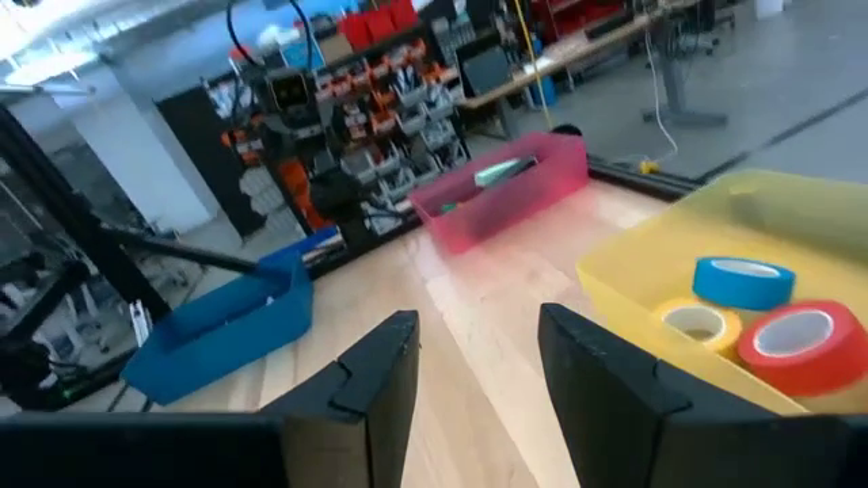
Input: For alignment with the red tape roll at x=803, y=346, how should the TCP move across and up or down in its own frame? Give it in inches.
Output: 8 inches to the right, then 4 inches down
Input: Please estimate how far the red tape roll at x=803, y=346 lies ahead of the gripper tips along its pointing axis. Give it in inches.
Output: ~5 inches
